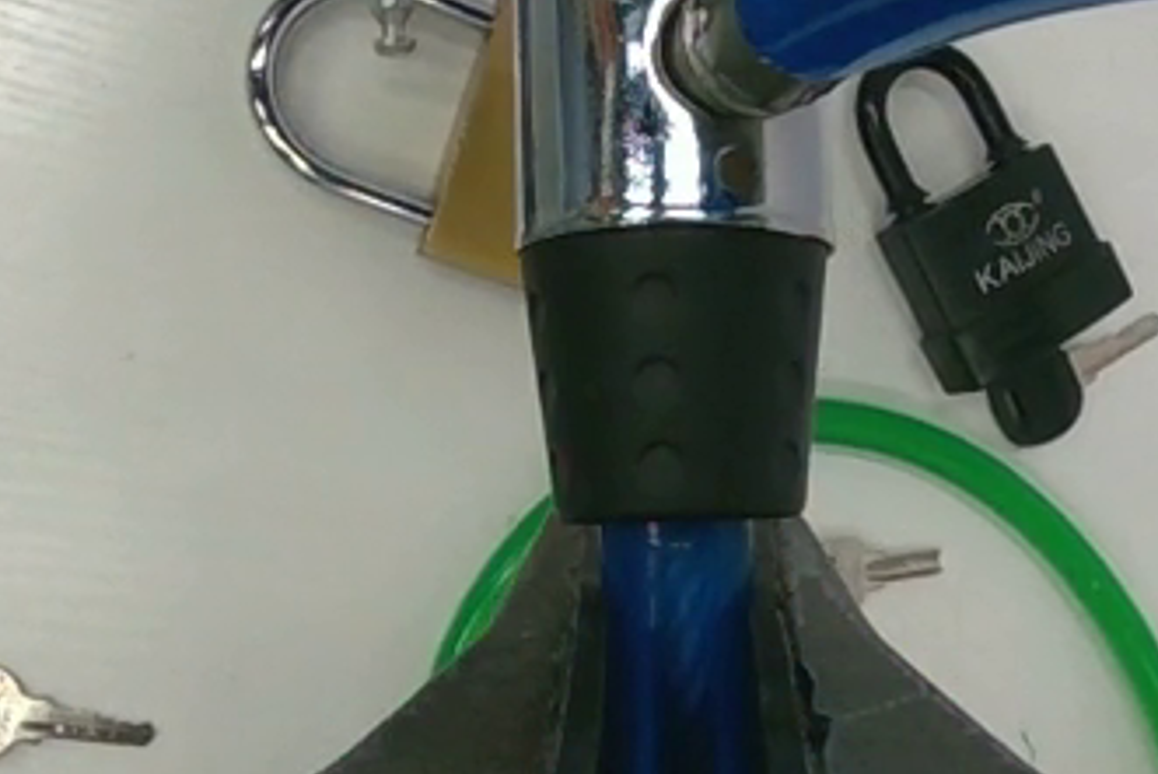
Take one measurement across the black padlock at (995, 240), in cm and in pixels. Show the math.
Actual size ~ 5.3 cm
Edge pixels: (898, 281), (1079, 206)
Apparent size = sqrt((1079 - 898)**2 + (281 - 206)**2) = 196 px
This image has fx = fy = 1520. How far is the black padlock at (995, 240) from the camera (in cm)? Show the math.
Distance = focal length * actual size / apparent size = 1520 * 5.3 / 196 = 41.1 cm
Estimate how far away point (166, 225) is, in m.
0.334
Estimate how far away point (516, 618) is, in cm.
11.2
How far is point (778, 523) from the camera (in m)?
0.118
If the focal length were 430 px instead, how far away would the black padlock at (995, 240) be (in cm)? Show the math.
Distance = focal length * actual size / apparent size = 430 * 5.3 / 196 = 11.6 cm
